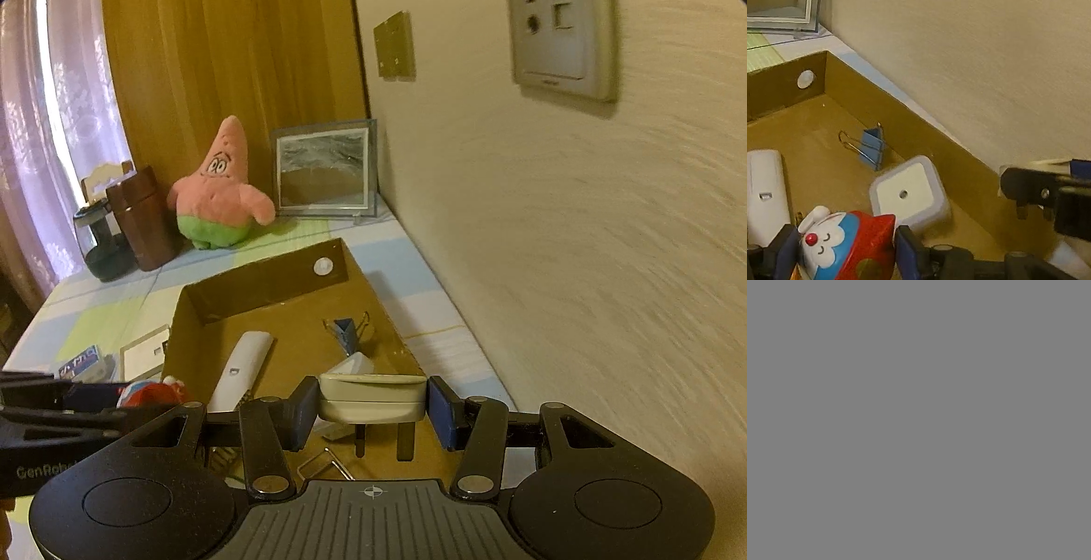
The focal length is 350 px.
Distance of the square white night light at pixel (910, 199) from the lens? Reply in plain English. From the lens, the square white night light at pixel (910, 199) is about 0.284m away.
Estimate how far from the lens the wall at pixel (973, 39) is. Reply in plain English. The wall at pixel (973, 39) has a depth from the camera of 0.378m.
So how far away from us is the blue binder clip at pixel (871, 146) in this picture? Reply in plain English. As far as I can tell, the blue binder clip at pixel (871, 146) is 0.341m from the camera.
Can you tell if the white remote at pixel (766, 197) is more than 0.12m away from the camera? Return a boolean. True
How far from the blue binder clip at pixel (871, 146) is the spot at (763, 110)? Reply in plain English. A straight line from the spot at (763, 110) to the blue binder clip at pixel (871, 146) would be 0.141m long.
